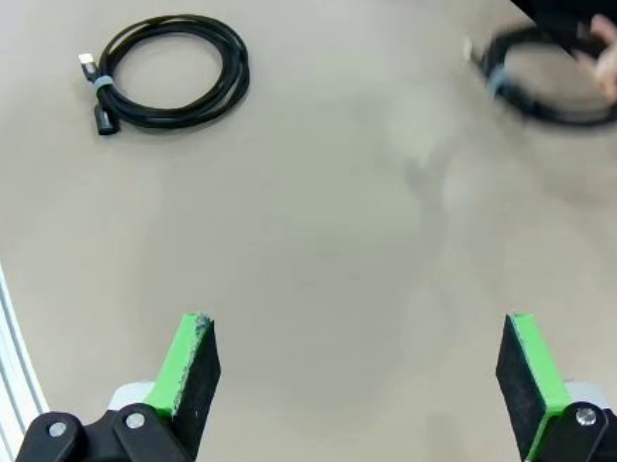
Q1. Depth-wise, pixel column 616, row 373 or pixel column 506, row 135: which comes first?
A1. pixel column 616, row 373

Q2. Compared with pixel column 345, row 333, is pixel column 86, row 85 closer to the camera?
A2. no

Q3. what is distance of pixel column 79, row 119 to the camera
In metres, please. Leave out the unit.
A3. 0.452

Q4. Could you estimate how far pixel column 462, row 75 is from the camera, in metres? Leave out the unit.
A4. 0.469

